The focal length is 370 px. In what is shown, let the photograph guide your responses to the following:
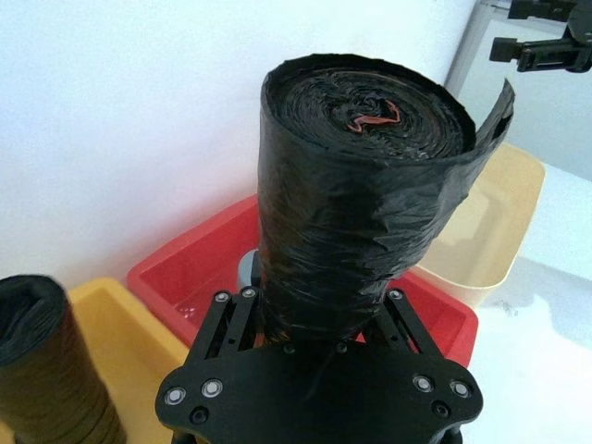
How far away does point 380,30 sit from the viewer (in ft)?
1.626

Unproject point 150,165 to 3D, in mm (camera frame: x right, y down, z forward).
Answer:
(-117, -47, 293)

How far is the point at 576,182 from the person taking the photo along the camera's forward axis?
0.649m

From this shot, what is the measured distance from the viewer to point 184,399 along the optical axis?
9.5 centimetres

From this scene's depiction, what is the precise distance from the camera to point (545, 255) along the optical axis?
1.606 feet

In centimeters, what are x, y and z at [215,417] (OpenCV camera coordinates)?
(-2.0, 4.8, 8.9)

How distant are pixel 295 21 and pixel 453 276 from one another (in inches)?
13.20

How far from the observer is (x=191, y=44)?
272mm

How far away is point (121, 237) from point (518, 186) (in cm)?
54.2

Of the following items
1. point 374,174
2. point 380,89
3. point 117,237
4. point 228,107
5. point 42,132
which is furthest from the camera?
point 228,107

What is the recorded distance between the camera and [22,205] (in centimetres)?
22.6

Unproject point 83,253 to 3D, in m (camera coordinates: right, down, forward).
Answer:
(-0.163, 0.024, 0.279)

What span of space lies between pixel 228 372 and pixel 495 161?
0.591 meters

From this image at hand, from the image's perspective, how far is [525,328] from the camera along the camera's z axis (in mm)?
392

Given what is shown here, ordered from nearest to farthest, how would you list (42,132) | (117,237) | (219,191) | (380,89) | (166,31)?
1. (380,89)
2. (42,132)
3. (166,31)
4. (117,237)
5. (219,191)

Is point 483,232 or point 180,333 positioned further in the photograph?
point 483,232

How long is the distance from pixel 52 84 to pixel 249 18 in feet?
0.551

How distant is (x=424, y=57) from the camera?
2.137 feet

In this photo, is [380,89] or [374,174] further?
[380,89]

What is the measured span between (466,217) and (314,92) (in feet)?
1.664

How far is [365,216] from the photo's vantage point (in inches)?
3.04

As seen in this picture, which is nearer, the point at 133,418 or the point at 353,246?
the point at 353,246

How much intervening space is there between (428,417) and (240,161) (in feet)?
1.078
